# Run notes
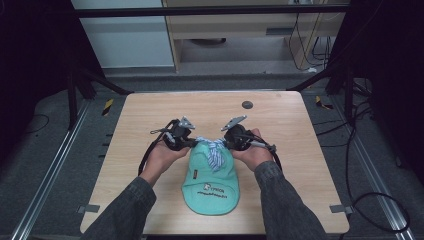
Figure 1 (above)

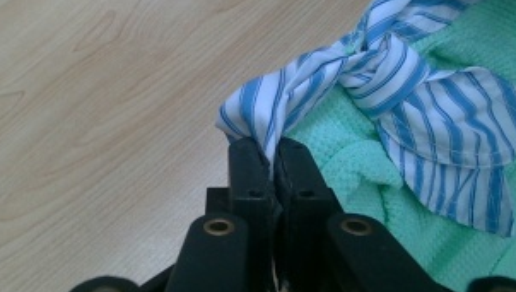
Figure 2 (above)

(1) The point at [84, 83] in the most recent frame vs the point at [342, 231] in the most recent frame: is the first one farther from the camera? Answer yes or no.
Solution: Yes
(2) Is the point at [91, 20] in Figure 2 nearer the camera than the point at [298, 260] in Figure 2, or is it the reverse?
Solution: point at [298, 260] in Figure 2
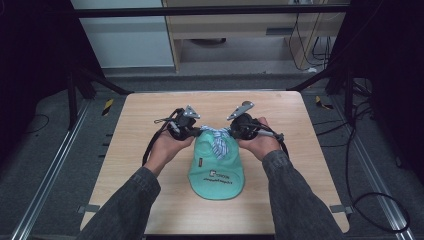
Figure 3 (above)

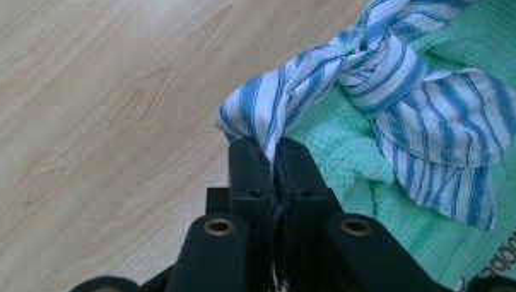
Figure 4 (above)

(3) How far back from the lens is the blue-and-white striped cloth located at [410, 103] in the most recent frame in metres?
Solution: 0.110
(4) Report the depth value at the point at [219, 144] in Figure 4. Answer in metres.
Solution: 0.235
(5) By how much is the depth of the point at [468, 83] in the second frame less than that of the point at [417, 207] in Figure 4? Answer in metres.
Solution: 0.025
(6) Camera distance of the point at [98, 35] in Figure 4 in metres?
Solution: 0.269
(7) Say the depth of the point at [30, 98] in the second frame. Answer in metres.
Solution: 0.198
